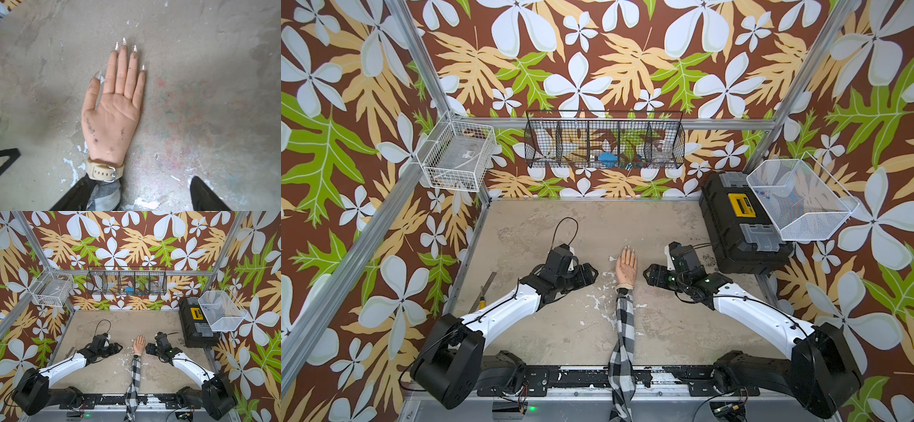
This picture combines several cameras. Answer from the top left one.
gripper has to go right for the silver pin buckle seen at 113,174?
No.
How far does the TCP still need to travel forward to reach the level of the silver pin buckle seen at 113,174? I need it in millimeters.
Approx. 56 mm.
